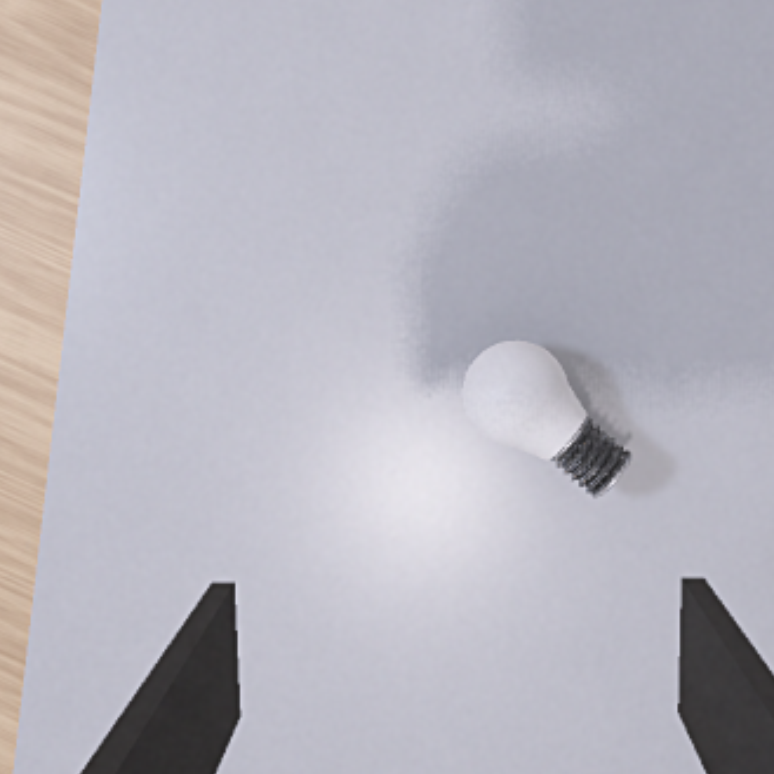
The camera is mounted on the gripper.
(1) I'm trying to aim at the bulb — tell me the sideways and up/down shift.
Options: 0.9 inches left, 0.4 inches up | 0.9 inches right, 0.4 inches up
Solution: 0.9 inches right, 0.4 inches up
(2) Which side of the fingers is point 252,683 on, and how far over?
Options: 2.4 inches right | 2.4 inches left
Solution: 2.4 inches left
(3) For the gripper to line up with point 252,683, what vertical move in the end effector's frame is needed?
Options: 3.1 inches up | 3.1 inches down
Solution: 3.1 inches down
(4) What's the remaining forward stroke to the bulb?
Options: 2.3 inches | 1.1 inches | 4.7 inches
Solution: 4.7 inches
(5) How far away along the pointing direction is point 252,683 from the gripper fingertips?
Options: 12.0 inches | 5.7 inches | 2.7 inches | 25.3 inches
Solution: 5.7 inches
